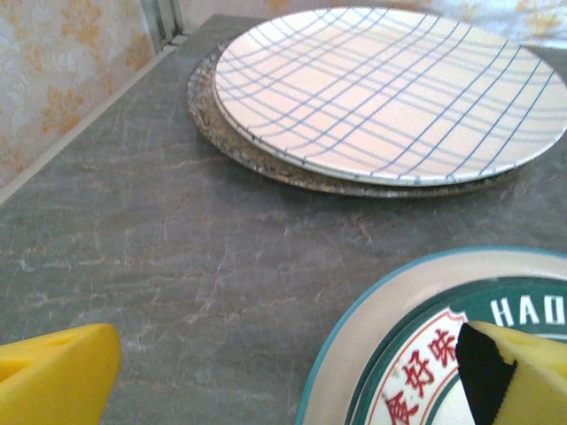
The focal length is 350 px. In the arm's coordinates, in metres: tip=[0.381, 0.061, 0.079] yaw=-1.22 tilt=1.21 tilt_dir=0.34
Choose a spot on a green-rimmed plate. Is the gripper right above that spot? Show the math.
Green-rimmed plate: at (412, 385)
Where the gripper would land: (281, 409)
Gap right in the image ≈ 0.047 m
Gap up in the image ≈ 0.002 m
Image right, in the arm's axes = (cos(yaw), sin(yaw)) = (cos(-1.22), sin(-1.22)) = (0.344, -0.939)
Image up, in the arm's axes = (-sin(yaw), cos(yaw)) = (0.939, 0.344)
Move = gap right * image right + gap up * image up = 0.047 * (0.344, -0.939) + 0.002 * (0.939, 0.344) = (0.018, -0.043) m
Target = tip + move = (0.381, 0.061) + (0.018, -0.043) = (0.399, 0.018) m
Length of the move = sqrt(0.018^2 + (-0.043)^2) = 0.047 m
Lined up (within 0.02 m)? 0.047 >= 0.02, so no
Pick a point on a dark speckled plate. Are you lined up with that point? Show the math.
Dark speckled plate: at (205, 114)
Where the gripper would land: (281, 409)
Gap right in the image ≈ -0.054 m
Gap up in the image ≈ 0.176 m
Image right, in the arm's axes = (cos(yaw), sin(yaw)) = (cos(-1.22), sin(-1.22)) = (0.344, -0.939)
Image up, in the arm's axes = (-sin(yaw), cos(yaw)) = (0.939, 0.344)
Move = gap right * image right + gap up * image up = -0.054 * (0.344, -0.939) + 0.176 * (0.939, 0.344) = (0.147, 0.111) m
Target = tip + move = (0.381, 0.061) + (0.147, 0.111) = (0.528, 0.172) m
Length of the move = sqrt(0.147^2 + 0.111^2) = 0.184 m
Lined up (within 0.02 m)? 0.184 >= 0.02, so no
